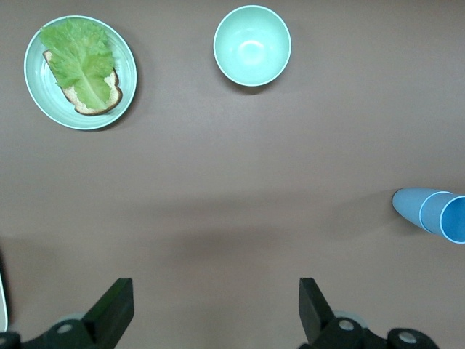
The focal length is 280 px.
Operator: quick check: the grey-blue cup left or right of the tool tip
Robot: right
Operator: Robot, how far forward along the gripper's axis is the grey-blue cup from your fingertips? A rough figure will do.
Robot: 29 centimetres
